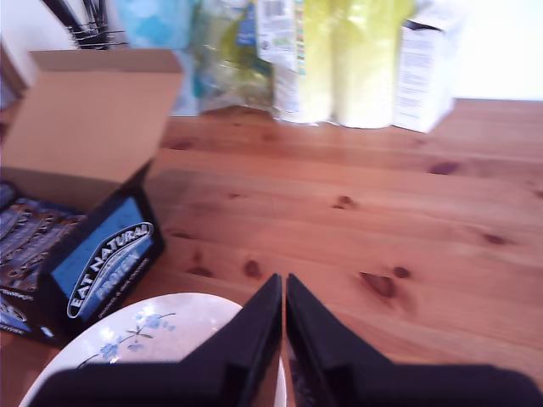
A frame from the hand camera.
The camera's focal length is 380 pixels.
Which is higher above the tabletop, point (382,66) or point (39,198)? Point (382,66).
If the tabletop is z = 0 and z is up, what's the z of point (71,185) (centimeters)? About 7.8 cm.
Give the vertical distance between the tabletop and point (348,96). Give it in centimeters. About 5.4 cm.
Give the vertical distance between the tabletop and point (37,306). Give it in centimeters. About 7.2 cm.
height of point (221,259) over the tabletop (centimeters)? About 0.0 cm.
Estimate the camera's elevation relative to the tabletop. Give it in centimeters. About 29.1 cm.
